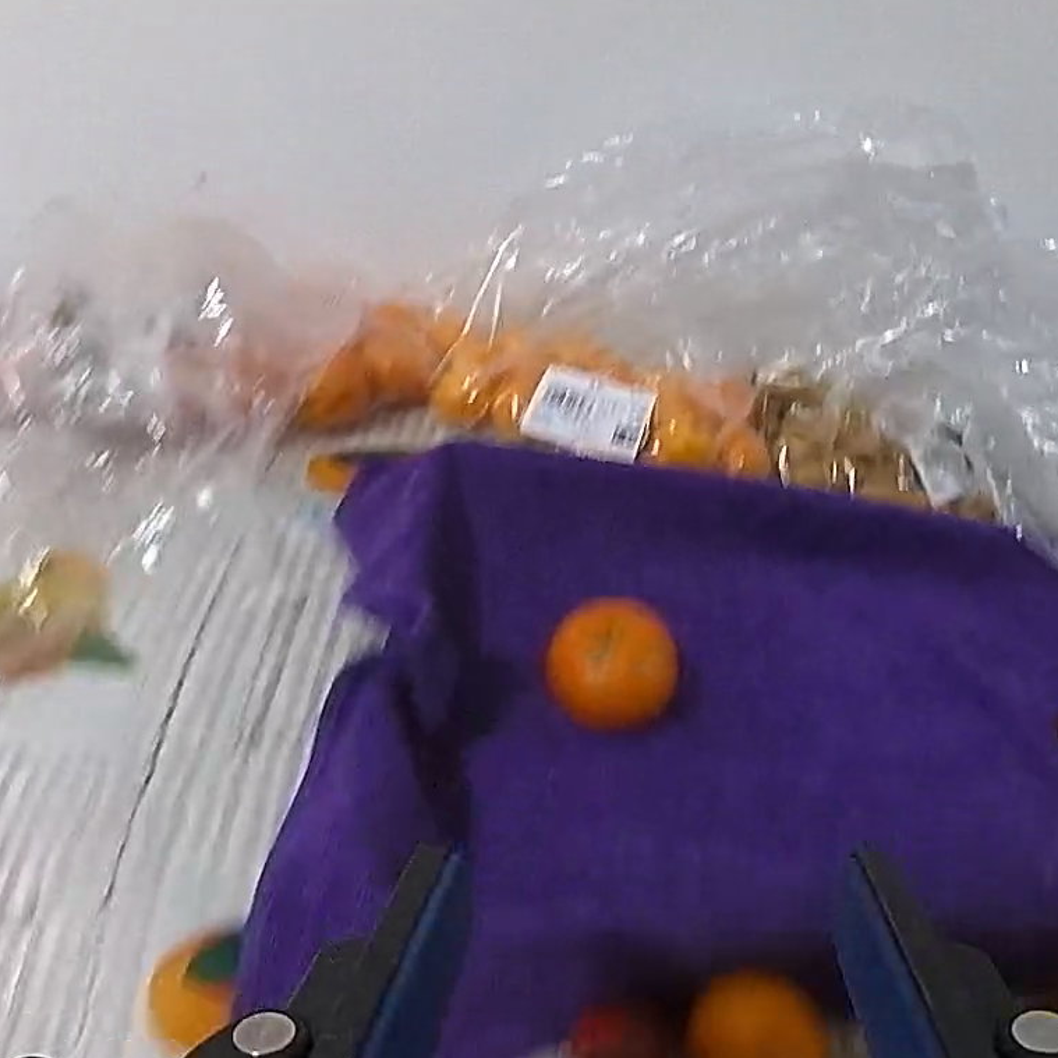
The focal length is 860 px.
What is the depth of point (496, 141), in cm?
40.2
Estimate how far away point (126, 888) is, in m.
0.19
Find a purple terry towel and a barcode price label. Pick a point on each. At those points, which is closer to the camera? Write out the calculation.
Purple terry towel: at (878, 665), depth ≈ 33.0 cm
Barcode price label: at (584, 413), depth ≈ 39.2 cm
Comparison: 33.0 < 39.2
Answer: purple terry towel
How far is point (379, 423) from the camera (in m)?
0.40
